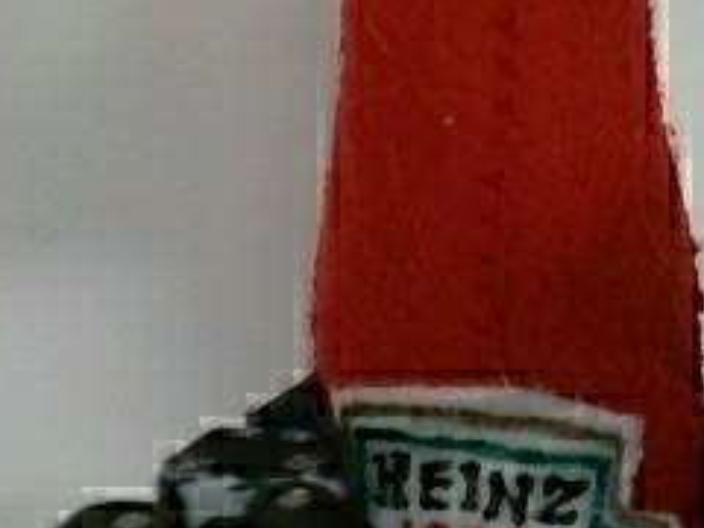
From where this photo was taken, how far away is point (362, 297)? 140 millimeters
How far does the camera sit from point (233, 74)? 226 millimeters
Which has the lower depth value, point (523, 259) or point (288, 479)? point (288, 479)
